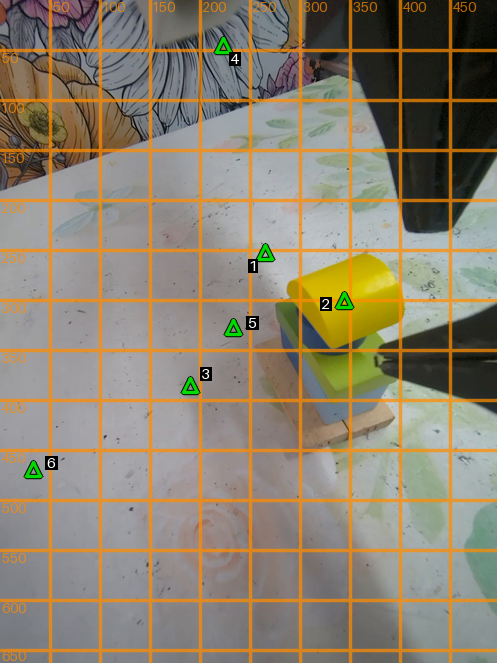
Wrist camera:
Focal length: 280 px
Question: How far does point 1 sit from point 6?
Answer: 243 mm

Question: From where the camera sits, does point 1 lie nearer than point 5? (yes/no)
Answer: No.

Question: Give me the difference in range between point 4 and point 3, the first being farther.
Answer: Depth difference is 328 mm.

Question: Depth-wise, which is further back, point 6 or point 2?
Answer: Point 6 is the more distant one.

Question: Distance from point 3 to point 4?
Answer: roughly 616 mm

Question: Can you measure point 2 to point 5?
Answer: I get 125 mm.

